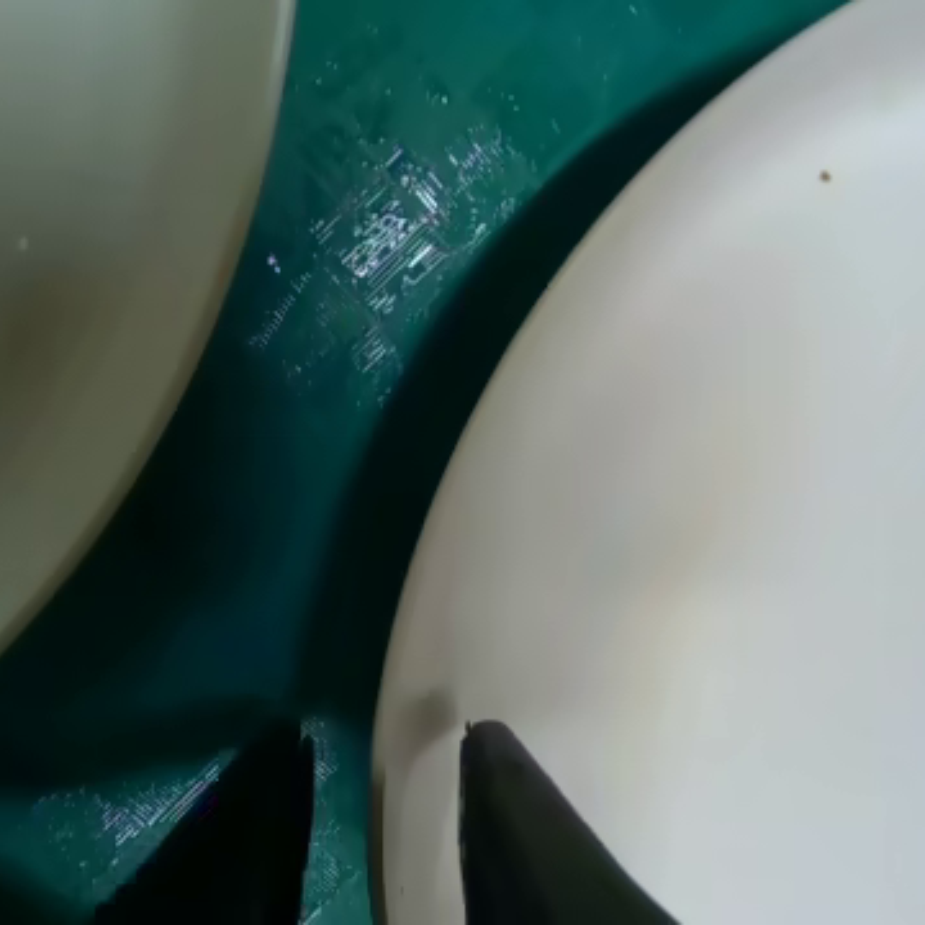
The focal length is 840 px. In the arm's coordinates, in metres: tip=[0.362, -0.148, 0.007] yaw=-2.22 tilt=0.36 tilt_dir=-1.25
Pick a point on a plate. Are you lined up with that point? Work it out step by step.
Plate: at (808, 579)
Going straight down, the gripper lands at: (371, 744)
Error right in the image: about 0.060 m
Error up in the image: about 0.017 m
Image right, in the arm's axes = (cos(yaw), sin(yaw)) = (cos(-2.22), sin(-2.22)) = (-0.605, -0.797)
Image up, in the arm's axes = (-sin(yaw), cos(yaw)) = (0.797, -0.605)
Move = error right * image right + error up * image up = 0.060 * (-0.605, -0.797) + 0.017 * (0.797, -0.605) = (-0.023, -0.058) m
Goal = tip + move = (0.362, -0.148) + (-0.023, -0.058) = (0.339, -0.206) m
Distance to move = sqrt((-0.023)^2 + (-0.058)^2) = 0.062 m
Lined up (within 0.02 m)? 0.062 >= 0.02, so no
